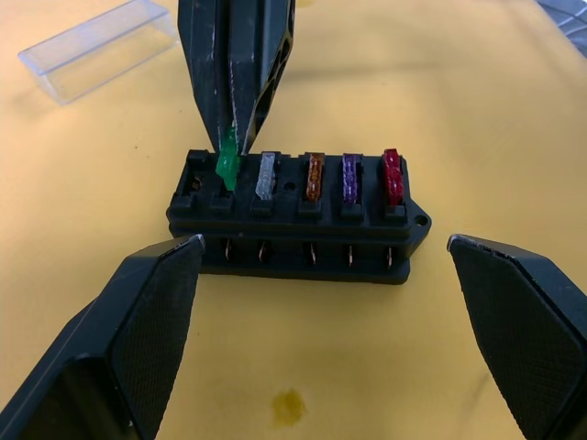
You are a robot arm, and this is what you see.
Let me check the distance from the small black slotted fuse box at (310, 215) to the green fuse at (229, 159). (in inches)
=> roughly 1.3in
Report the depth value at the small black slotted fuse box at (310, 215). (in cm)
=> roughly 12.8cm
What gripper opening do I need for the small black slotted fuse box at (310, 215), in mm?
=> roughly 48mm
